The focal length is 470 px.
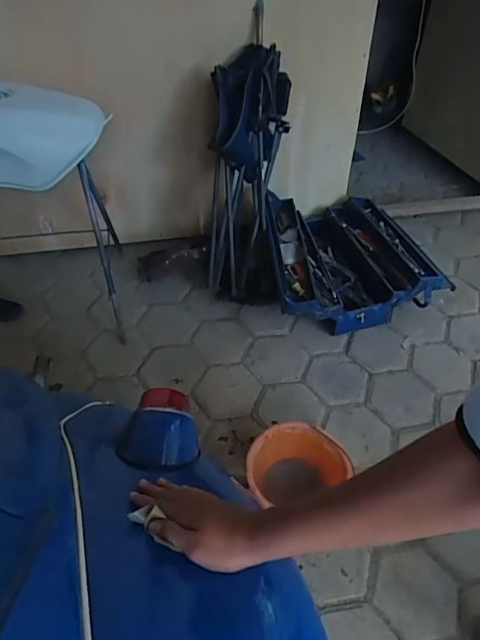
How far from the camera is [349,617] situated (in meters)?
1.050

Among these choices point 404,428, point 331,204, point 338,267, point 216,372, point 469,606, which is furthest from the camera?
point 331,204

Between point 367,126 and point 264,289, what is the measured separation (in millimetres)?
1204

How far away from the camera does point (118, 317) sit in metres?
1.544

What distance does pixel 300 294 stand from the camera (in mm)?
1523

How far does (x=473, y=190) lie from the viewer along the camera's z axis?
7.079 ft

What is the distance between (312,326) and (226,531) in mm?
1204

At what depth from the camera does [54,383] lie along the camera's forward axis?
1.443 metres

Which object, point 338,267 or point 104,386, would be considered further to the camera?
point 338,267

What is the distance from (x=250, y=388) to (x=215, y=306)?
14.54 inches

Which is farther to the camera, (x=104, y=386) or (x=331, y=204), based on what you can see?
(x=331, y=204)

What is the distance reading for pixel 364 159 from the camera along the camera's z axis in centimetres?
230.4

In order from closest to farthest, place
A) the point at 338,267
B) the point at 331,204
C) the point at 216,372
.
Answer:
the point at 216,372
the point at 338,267
the point at 331,204

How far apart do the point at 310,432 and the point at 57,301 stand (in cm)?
102.6

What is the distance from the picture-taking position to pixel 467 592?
1.069 metres

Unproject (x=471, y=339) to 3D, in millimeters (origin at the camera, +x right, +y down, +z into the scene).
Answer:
(796, 67, 1614)

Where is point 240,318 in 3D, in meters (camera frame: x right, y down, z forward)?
(0.000, -0.005, 1.612)

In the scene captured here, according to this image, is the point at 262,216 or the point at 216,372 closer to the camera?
the point at 216,372

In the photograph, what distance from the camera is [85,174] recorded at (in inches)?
57.82

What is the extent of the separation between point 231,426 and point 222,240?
698mm

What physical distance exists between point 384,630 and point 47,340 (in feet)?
4.425

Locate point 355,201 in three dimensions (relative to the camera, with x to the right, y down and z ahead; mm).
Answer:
(461, -476, 1881)

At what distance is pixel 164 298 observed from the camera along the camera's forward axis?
1.722 meters
